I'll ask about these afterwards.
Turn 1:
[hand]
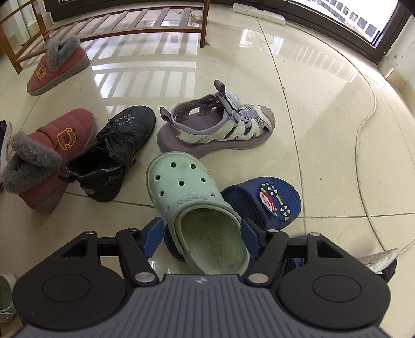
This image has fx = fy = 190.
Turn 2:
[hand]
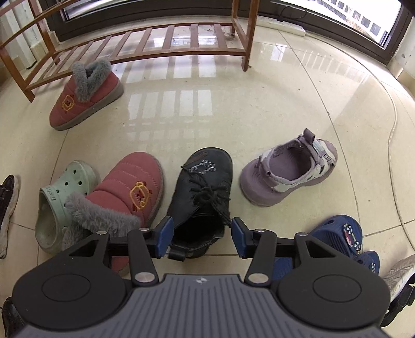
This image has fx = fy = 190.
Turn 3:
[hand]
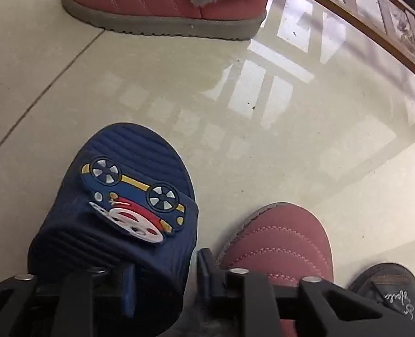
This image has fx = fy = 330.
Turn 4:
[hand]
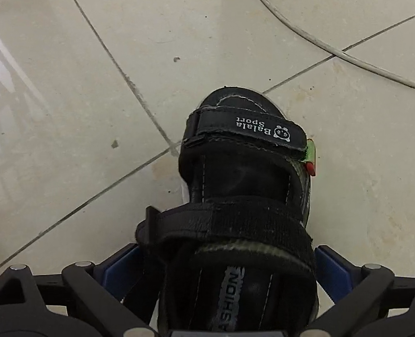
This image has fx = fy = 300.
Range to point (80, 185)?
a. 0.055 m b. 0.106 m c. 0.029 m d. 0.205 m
d
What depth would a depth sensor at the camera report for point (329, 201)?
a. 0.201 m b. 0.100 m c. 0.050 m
a
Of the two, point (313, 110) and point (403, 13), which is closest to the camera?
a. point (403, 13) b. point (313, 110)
b
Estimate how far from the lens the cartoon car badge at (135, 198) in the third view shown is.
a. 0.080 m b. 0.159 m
b
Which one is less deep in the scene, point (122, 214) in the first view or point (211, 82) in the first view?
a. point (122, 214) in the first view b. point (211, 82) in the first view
a
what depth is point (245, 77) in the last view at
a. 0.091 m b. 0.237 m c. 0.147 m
b
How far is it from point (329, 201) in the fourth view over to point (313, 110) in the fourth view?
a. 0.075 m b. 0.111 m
a
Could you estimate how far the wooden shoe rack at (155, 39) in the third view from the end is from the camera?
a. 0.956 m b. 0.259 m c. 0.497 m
c
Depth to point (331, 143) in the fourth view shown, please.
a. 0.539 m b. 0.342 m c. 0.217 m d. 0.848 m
c
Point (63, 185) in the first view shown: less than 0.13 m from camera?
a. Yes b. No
b
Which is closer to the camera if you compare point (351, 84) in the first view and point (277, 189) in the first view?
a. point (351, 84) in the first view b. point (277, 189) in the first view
b
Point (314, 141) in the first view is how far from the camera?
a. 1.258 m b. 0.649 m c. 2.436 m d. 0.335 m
d
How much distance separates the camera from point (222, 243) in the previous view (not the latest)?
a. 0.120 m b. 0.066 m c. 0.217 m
c
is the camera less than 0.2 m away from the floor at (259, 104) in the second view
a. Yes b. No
b
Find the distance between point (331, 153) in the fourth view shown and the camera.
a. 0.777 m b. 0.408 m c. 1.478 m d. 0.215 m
d
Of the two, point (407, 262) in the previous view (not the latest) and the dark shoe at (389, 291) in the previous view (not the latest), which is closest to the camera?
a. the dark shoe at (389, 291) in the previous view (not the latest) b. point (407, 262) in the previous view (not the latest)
a
